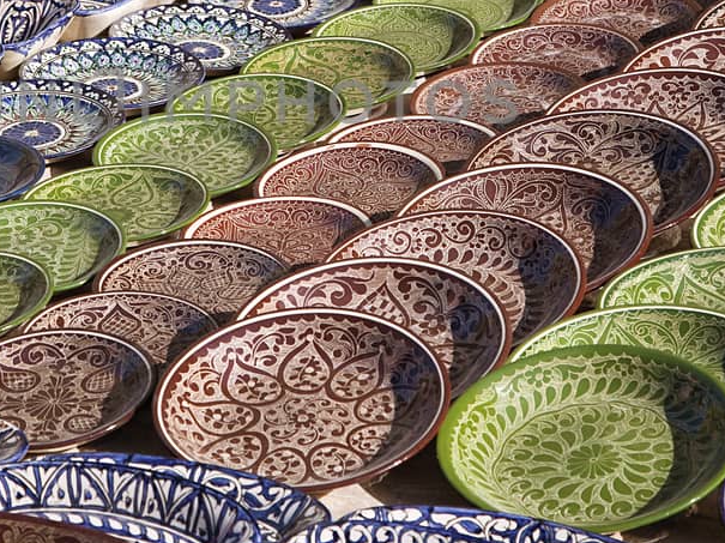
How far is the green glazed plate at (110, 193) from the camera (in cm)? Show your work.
Edges: (23, 198), (209, 198)
Physical span ≈ 30.3 cm
Span in the image = 209 - 23 = 186 px
Focal length ≈ 2090 px
Depth = focal length · physical span / span in the image = 2090 · 30.3 / 186 = 340.5 cm
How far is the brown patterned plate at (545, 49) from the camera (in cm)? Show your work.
Edges: (486, 38), (631, 60)
Physical span ≈ 27.3 cm
Span in the image = √((631 - 486)² + (60 - 38)²) = 147 px
Depth = focal length · physical span / span in the image = 2090 · 27.3 / 147 = 388.1 cm
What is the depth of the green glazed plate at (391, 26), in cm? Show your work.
Edges: (311, 33), (478, 35)
Physical span ≈ 31.9 cm
Span in the image = √((478 - 311)² + (35 - 33)²) = 167 px
Depth = focal length · physical span / span in the image = 2090 · 31.9 / 167 = 399.2 cm
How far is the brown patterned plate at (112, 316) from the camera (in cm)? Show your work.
Edges: (23, 331), (217, 322)
Physical span ≈ 28.4 cm
Span in the image = √((217 - 23)² + (331 - 322)²) = 194 px
Depth = focal length · physical span / span in the image = 2090 · 28.4 / 194 = 306.0 cm
